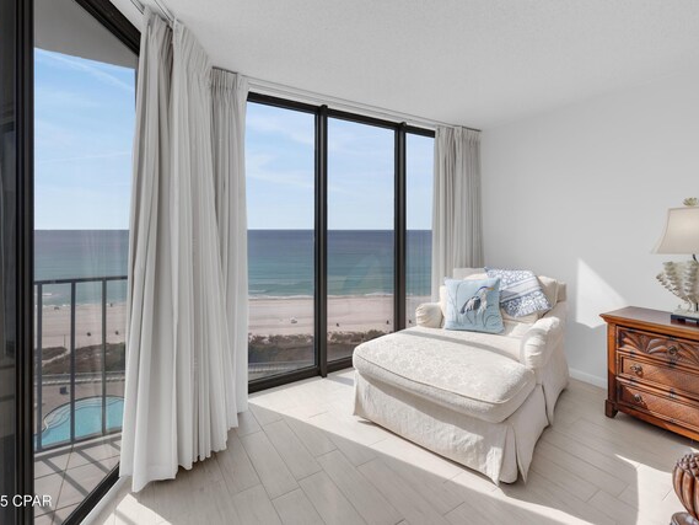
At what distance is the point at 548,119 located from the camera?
323cm

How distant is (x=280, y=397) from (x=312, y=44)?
8.17 feet

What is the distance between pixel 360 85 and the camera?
2.70 metres

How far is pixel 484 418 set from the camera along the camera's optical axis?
1.77 meters

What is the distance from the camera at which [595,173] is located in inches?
115

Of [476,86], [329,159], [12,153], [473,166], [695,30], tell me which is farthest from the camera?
[473,166]

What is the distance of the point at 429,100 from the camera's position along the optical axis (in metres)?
2.97

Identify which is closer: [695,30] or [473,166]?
[695,30]

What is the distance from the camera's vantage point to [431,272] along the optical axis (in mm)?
3636

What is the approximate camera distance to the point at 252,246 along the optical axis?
9.90 ft

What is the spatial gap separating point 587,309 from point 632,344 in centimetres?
76

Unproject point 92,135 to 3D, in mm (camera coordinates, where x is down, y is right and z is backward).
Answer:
(-584, -1184, -1663)

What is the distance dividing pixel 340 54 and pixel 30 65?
158 cm

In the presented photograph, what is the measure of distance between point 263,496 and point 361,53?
255 cm

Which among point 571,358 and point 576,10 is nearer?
point 576,10

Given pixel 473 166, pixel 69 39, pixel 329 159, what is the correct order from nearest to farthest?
pixel 69 39, pixel 329 159, pixel 473 166

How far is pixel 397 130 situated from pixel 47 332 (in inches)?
122

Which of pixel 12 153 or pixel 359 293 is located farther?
pixel 359 293

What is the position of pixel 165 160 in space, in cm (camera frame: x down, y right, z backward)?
(-53, -96, -187)

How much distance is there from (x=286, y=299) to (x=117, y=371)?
60.9 inches

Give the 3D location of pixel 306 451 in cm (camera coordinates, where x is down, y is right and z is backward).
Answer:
(112, -25, -211)

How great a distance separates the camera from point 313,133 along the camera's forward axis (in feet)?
10.2

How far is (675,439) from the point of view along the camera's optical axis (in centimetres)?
216
